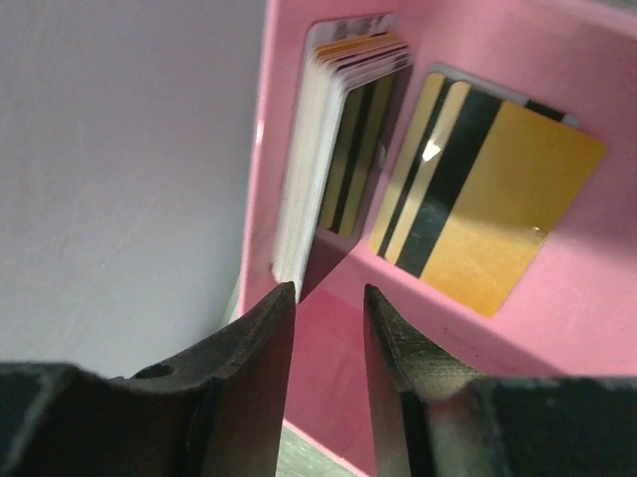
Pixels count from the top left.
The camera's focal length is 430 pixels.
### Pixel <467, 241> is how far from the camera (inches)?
6.8

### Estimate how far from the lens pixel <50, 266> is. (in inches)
6.4

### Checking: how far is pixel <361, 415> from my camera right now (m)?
0.178

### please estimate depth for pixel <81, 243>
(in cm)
16.7

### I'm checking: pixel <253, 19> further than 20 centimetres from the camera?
No.

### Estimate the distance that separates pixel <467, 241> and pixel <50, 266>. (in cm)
15.9

